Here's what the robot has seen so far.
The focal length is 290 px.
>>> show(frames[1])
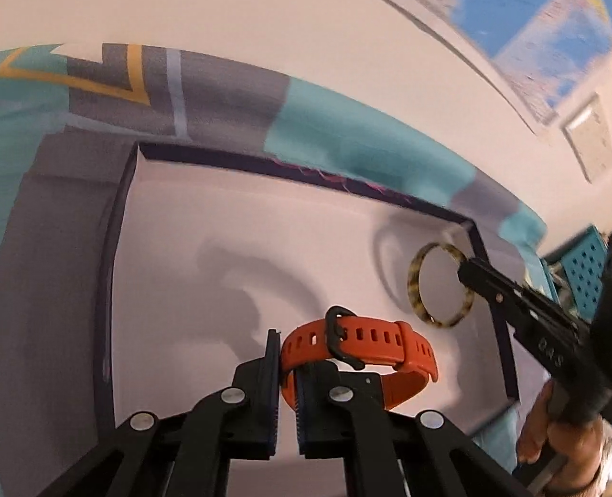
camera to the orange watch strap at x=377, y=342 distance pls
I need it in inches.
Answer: roughly 3.5 in
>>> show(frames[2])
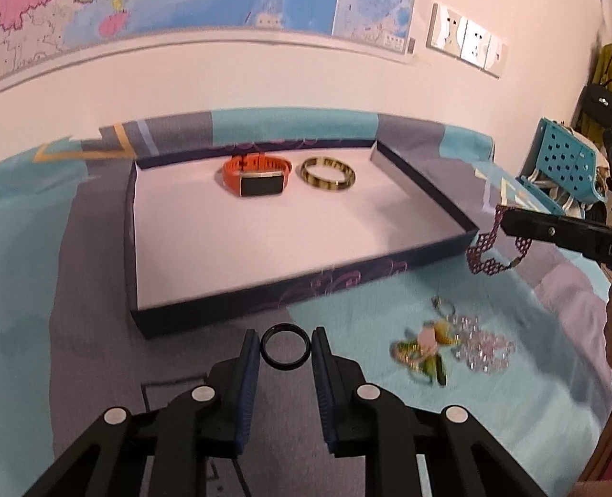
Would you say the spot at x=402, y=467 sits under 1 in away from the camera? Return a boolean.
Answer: false
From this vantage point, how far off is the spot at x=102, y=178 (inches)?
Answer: roughly 10.4 in
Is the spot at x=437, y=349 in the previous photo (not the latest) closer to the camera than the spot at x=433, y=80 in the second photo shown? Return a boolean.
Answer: true
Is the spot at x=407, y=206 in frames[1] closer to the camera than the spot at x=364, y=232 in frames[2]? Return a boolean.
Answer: true
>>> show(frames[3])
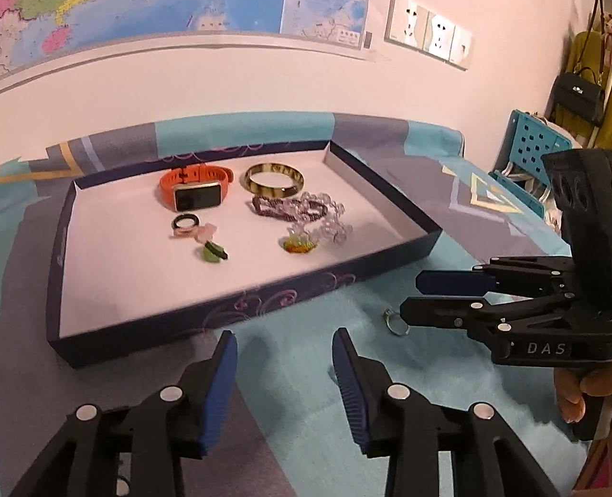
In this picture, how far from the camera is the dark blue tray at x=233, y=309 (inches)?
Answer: roughly 6.3 in
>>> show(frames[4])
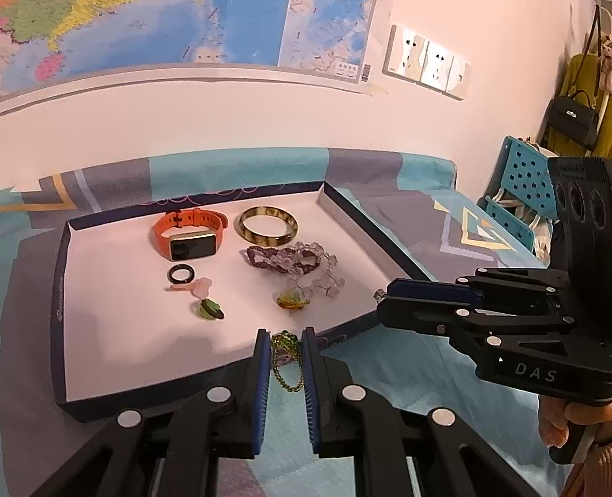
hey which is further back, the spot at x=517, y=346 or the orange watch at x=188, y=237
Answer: the orange watch at x=188, y=237
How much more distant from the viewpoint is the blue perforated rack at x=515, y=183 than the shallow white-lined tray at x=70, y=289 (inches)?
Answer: roughly 21.4 in
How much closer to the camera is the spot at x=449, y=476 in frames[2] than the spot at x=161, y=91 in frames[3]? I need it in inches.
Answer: 9.3 in
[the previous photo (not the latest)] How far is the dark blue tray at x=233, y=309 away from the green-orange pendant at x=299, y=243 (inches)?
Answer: roughly 3.3 in
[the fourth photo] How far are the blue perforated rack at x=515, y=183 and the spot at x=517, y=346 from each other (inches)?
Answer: roughly 34.5 in
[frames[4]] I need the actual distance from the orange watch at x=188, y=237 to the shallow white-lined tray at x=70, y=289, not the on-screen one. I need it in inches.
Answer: roughly 4.5 in
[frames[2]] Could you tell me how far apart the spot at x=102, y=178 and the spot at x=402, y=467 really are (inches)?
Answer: roughly 13.8 in
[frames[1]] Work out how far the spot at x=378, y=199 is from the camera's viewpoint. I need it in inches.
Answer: roughly 8.4 in
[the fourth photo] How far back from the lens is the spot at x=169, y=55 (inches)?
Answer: roughly 9.8 in
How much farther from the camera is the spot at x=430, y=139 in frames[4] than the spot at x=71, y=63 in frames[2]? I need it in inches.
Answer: 13.4 in
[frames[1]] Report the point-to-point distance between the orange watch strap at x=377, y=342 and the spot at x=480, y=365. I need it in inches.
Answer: roughly 8.2 in
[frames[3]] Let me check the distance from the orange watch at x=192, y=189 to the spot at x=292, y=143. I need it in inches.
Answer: roughly 5.6 in
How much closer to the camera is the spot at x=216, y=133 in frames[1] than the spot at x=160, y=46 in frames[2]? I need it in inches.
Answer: 1.4 in
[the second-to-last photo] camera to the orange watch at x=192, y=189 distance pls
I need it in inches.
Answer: roughly 9.1 in
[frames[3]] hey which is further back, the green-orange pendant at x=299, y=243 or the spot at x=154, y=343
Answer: the green-orange pendant at x=299, y=243
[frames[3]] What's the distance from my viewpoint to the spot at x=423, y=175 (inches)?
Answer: roughly 15.7 in
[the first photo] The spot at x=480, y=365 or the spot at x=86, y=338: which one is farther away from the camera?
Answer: the spot at x=480, y=365
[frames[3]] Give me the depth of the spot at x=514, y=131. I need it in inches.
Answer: roughly 27.1 in
